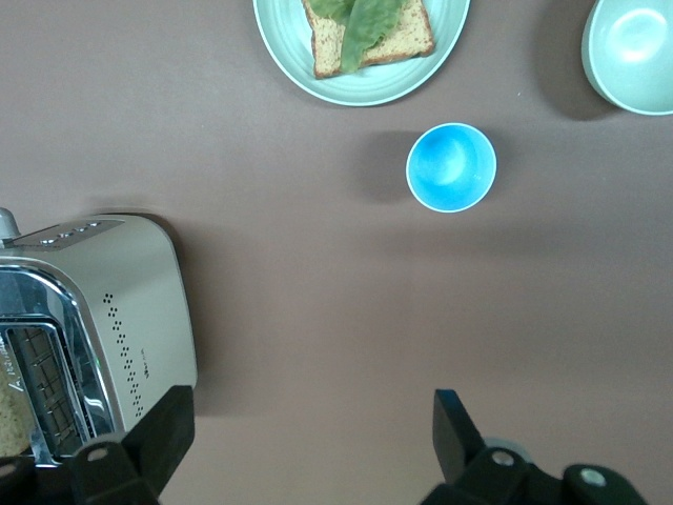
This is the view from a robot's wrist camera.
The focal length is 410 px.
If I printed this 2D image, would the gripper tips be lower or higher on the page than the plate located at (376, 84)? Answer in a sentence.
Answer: The gripper tips are lower in the 2D image.
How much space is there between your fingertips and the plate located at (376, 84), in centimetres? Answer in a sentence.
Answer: From the end effector fingertips to the plate located at (376, 84) it is 33.9 centimetres.
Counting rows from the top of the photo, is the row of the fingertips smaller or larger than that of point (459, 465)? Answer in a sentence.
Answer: The row number is smaller for the fingertips.
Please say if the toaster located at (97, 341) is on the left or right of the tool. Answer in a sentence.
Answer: Compared with the jaws, the toaster located at (97, 341) is off to the left.
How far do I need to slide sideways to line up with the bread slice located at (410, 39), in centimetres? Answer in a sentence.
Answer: With respect to the gripper tips, the lateral displacement of the bread slice located at (410, 39) is 7.5 centimetres to the right.
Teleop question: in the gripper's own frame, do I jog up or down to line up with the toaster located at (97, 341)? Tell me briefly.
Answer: Go down.
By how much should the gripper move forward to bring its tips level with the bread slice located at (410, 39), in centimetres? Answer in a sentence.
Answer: Along where the gripper points, the separation between its tips and the bread slice located at (410, 39) is 23.3 centimetres.
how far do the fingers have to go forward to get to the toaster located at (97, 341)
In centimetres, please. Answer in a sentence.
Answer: The forward distance from the fingertips along the tool axis to the toaster located at (97, 341) is 16.7 centimetres.
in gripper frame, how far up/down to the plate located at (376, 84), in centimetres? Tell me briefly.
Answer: Go 21.2 centimetres up.
